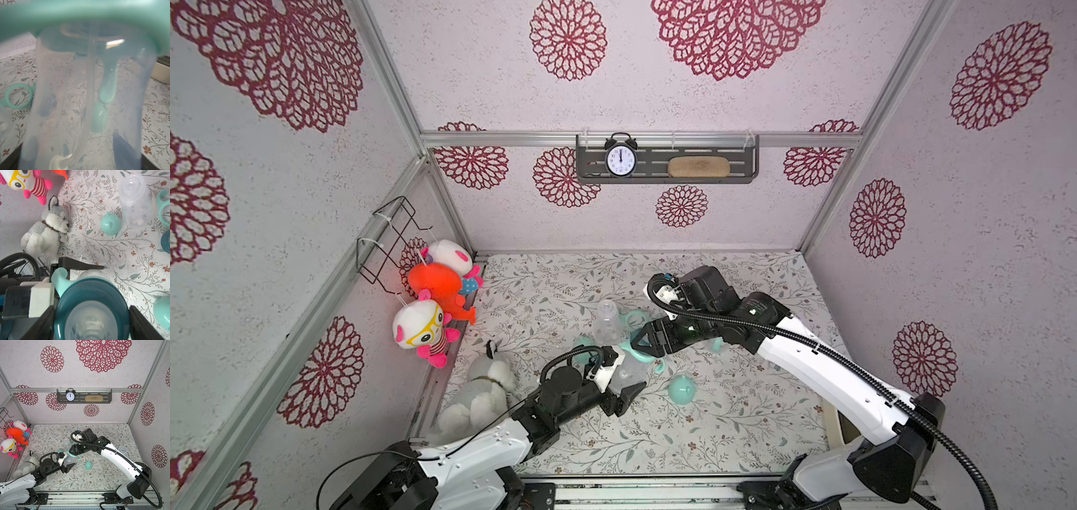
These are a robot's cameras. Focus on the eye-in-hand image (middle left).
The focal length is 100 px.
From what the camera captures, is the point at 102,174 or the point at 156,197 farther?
the point at 102,174

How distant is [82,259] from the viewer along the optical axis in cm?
40.9

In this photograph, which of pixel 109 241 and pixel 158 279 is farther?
pixel 109 241

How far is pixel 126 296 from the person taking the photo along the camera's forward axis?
30.3cm

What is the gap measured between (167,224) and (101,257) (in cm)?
21.4

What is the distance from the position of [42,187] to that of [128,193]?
0.43m

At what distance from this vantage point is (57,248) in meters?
0.47

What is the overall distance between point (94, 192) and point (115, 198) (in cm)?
10.1

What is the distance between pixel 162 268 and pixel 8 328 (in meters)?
0.81

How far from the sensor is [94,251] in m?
0.38

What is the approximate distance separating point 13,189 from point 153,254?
63.9cm

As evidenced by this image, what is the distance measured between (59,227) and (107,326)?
0.41 metres

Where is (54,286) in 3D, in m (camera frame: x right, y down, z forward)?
(-0.039, 0.037, 0.130)

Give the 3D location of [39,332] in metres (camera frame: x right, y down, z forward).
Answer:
(-0.030, 0.049, 0.069)

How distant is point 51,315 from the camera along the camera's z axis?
0.09 meters

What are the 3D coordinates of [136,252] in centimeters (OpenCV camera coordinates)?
(16.1, -0.7, 30.1)

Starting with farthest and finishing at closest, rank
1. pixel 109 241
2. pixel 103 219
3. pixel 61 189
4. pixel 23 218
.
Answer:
pixel 23 218 → pixel 61 189 → pixel 109 241 → pixel 103 219

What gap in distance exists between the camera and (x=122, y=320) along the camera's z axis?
0.08 m

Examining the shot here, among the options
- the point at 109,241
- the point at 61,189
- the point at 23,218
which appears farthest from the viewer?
the point at 23,218

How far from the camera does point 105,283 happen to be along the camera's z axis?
0.09m

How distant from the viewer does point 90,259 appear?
390 mm

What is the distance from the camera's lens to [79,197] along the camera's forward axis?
1.497ft

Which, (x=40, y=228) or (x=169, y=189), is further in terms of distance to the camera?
(x=40, y=228)
